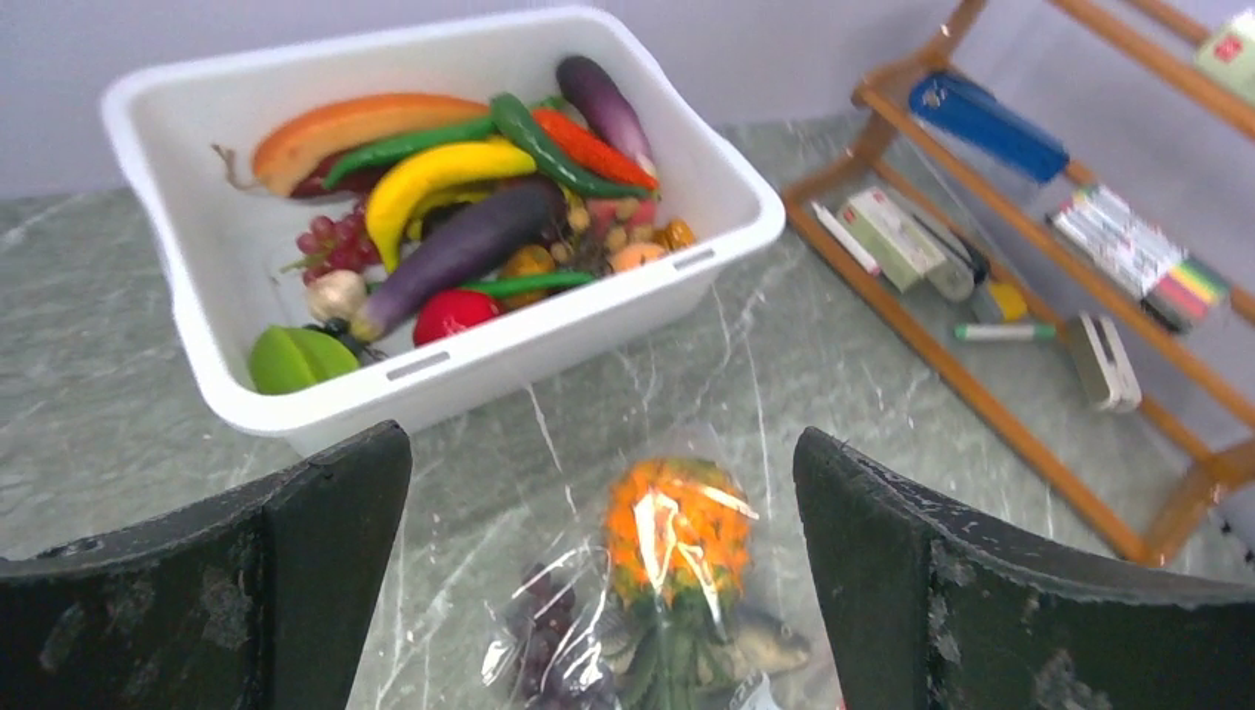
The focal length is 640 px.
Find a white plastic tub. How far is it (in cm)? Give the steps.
Location: (181, 107)
Opposite edges: (170, 288), (686, 105)
Size in the image = √((686 - 170)² + (288 - 105)²) = 547 px
Actual size ≈ 41.6 cm
Distance = focal length × actual size / size in the image = 640 × 41.6 / 547 = 48.7 cm
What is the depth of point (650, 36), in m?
0.651
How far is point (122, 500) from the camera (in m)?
0.436
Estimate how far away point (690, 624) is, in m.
0.380
